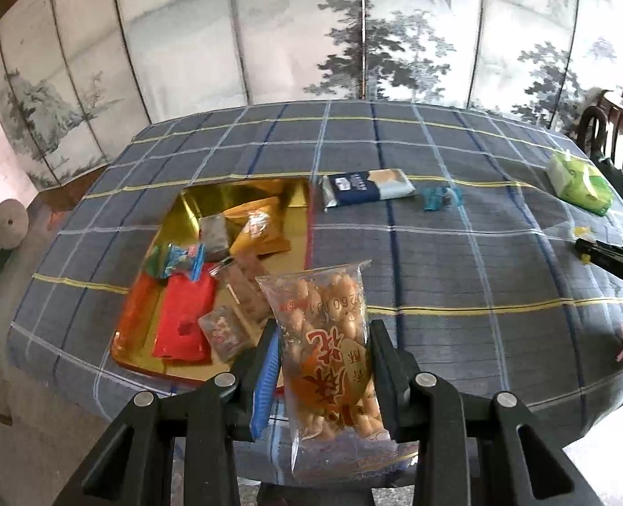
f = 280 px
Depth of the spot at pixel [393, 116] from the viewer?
approx. 21.3 inches
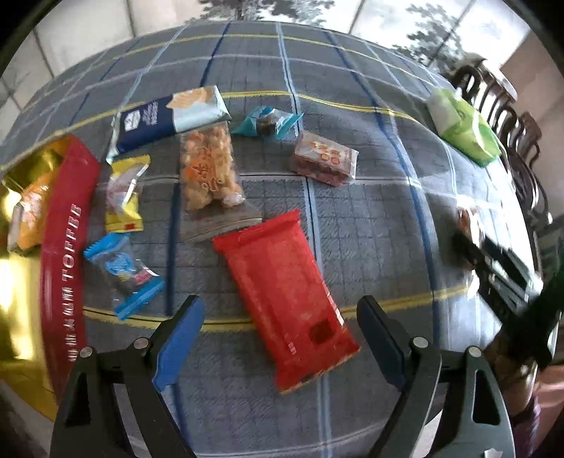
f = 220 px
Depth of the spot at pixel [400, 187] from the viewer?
approx. 7.3 inches
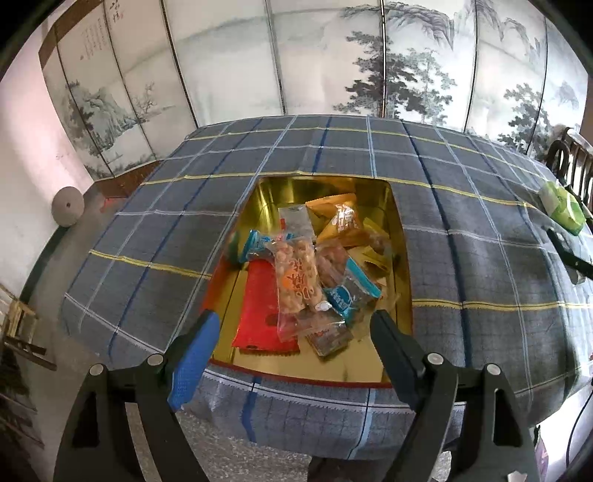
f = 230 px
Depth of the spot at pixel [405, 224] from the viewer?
approx. 11.1 inches
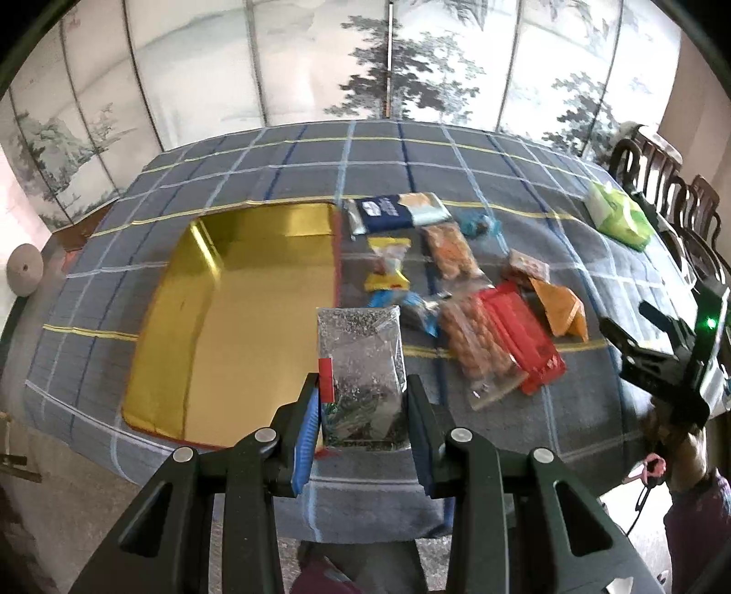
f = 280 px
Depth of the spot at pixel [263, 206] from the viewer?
approx. 10.8 inches
